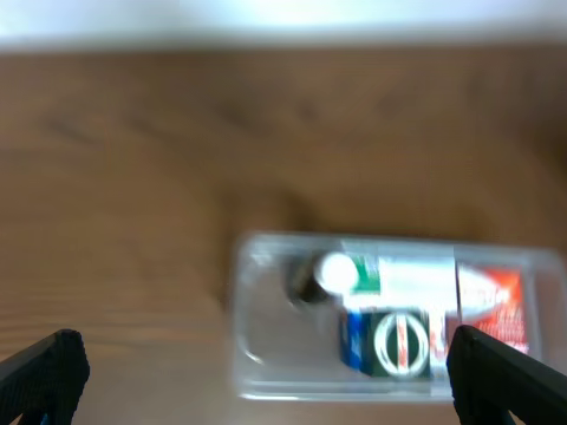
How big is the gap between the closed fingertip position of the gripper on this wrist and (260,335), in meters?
0.326

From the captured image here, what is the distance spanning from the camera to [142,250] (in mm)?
399

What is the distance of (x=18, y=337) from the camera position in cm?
35.4

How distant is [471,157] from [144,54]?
1.427 ft

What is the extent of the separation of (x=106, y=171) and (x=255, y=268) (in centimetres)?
19.6

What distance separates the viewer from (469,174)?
51.0 cm

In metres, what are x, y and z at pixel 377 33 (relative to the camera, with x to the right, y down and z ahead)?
(0.123, -0.237, 0.516)

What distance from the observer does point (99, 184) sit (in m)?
0.405

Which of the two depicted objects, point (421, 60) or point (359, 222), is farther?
point (421, 60)

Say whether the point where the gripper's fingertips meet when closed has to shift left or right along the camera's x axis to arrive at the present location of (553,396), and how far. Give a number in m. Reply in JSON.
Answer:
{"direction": "right", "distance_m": 0.052}

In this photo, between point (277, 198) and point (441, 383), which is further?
point (277, 198)

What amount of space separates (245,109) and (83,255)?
247mm

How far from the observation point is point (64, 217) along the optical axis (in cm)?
38.9

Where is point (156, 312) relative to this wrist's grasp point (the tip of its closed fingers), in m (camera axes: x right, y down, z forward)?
(-0.124, 0.069, 0.293)

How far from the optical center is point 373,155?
48.7 cm

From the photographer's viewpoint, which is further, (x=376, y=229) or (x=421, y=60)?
(x=421, y=60)

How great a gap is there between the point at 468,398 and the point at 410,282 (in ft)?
1.033

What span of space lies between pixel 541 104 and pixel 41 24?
65.2 centimetres

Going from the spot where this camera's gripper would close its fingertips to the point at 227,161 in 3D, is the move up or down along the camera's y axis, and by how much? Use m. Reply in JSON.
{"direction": "up", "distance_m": 0.093}

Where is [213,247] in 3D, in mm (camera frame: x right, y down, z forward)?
(-78, 38, 417)

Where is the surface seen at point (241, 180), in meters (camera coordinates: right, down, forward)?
(-0.049, -0.037, 0.442)

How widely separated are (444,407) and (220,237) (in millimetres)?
311

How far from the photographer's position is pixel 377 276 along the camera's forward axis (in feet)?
1.261

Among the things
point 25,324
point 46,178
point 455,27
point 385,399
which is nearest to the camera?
point 25,324

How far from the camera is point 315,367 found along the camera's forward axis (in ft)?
1.348

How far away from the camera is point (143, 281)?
0.392 meters

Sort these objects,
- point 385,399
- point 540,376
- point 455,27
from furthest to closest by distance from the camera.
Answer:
point 455,27 > point 385,399 > point 540,376
